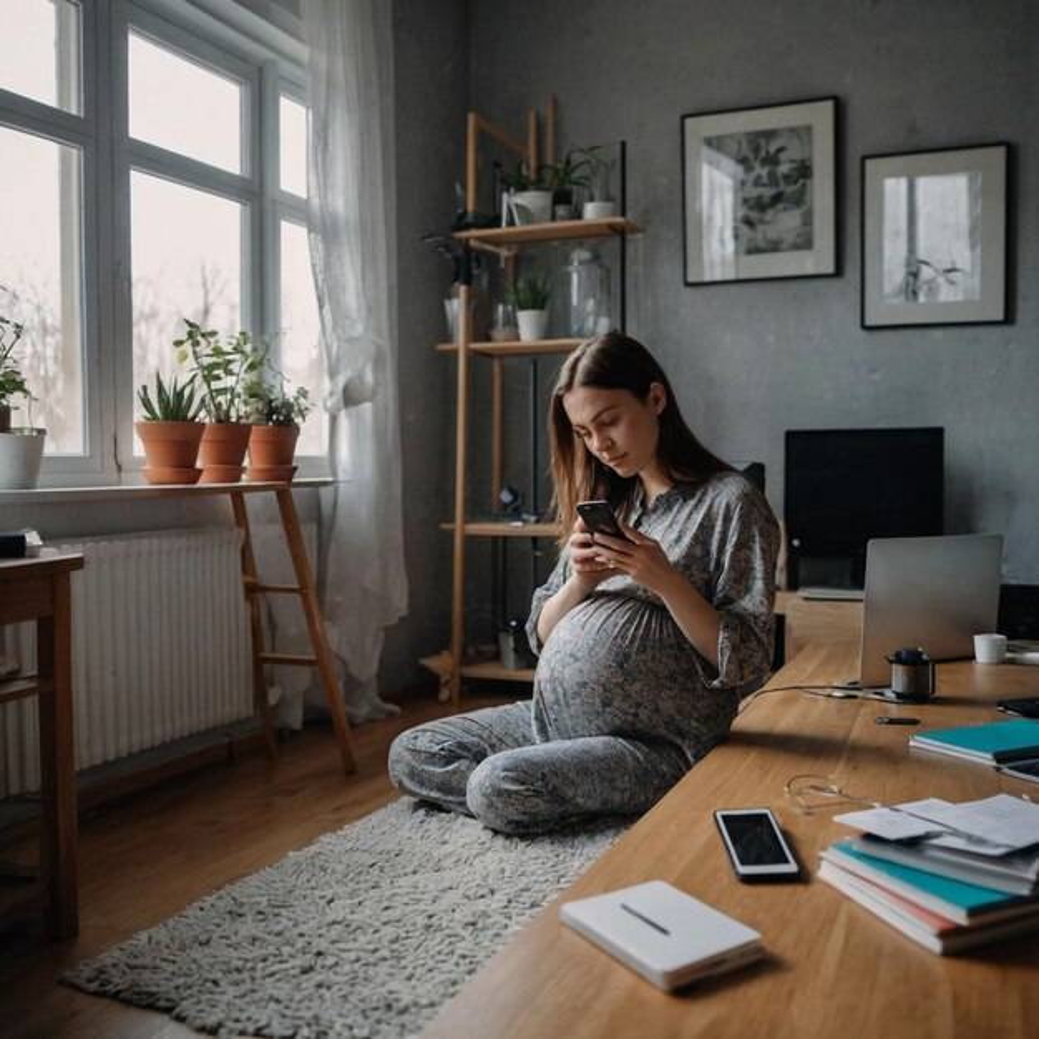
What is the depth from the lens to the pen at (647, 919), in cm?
101.7
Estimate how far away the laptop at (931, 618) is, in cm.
209.8
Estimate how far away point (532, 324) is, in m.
4.176
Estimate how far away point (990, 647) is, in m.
2.223
